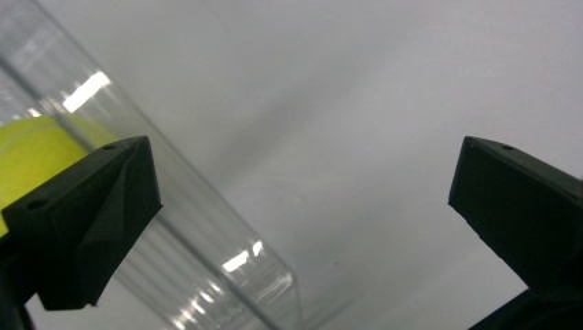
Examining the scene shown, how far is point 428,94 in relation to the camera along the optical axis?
0.189 metres

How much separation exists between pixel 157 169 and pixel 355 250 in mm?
143

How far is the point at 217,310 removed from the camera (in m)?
0.212

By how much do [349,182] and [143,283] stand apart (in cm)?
15.7

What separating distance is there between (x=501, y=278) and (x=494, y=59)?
0.516 ft

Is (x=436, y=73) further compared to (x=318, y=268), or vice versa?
(x=318, y=268)

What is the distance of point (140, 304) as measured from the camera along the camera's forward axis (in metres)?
0.207

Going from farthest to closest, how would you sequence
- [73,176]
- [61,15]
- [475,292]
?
[475,292] → [61,15] → [73,176]

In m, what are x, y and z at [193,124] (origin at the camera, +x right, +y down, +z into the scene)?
(-0.061, -0.025, 0.184)

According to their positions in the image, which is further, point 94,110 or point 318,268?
point 318,268

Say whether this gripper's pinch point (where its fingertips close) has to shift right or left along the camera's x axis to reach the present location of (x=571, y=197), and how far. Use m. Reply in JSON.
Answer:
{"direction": "right", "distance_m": 0.052}

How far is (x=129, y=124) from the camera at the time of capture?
0.181 metres

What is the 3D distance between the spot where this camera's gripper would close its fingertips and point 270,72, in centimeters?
9.1

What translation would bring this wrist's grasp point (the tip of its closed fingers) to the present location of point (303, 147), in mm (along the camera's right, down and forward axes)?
(3, -7, 84)

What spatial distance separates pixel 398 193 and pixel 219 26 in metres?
0.154

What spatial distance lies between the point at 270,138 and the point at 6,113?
15.7cm

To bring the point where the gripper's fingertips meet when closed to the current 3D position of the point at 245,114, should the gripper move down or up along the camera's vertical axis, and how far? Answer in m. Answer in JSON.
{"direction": "up", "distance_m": 0.027}

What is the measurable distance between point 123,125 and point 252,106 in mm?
79

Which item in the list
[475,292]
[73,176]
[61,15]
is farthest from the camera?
[475,292]

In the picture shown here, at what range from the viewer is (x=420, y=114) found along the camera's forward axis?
19.1 cm

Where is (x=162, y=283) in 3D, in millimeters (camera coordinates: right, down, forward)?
(-89, 82, 205)

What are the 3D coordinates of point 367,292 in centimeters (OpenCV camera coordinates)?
(5.5, 9.2, 21.6)

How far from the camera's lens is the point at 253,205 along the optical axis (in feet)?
0.649

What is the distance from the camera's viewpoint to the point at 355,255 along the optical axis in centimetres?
21.0

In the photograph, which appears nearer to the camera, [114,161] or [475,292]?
[114,161]

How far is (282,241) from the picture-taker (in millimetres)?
204

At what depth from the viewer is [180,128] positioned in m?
0.184
